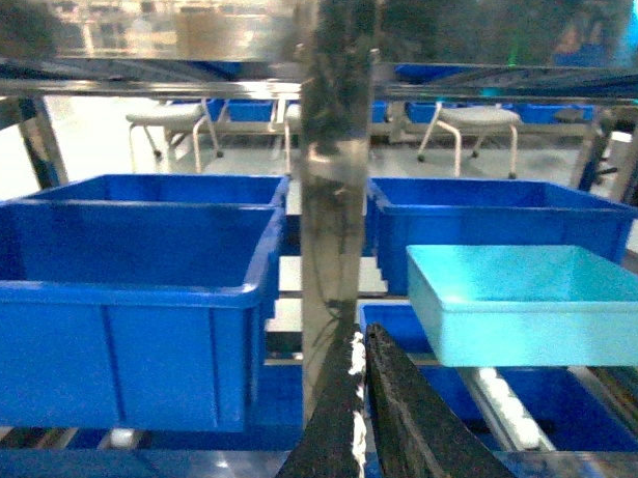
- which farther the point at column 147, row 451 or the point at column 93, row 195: The point at column 93, row 195.
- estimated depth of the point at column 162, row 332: 397 mm.
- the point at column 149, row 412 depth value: 433 mm.
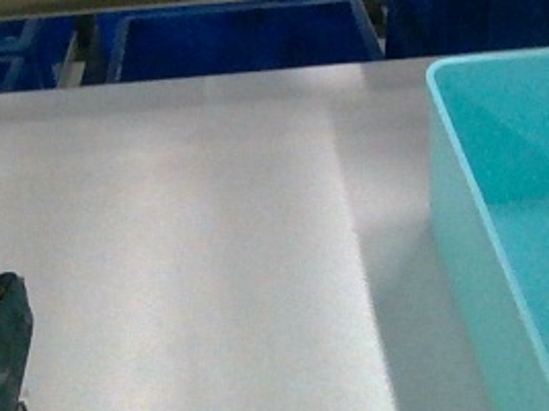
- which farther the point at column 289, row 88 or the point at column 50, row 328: The point at column 289, row 88.
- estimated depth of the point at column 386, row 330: 407 mm.
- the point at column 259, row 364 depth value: 399 mm.
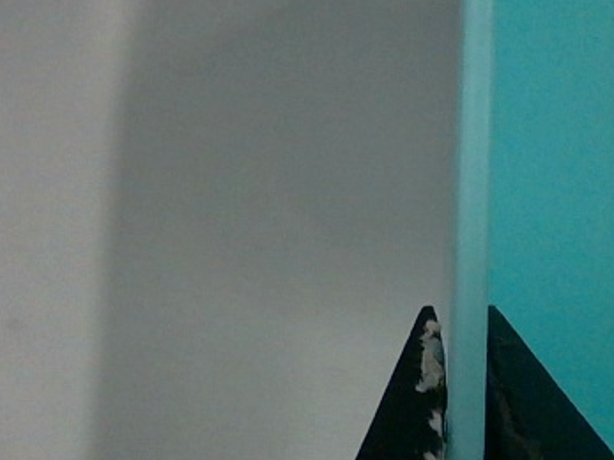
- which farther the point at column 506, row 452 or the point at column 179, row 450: The point at column 179, row 450.
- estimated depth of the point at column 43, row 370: 257 mm.
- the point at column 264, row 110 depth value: 278 mm.
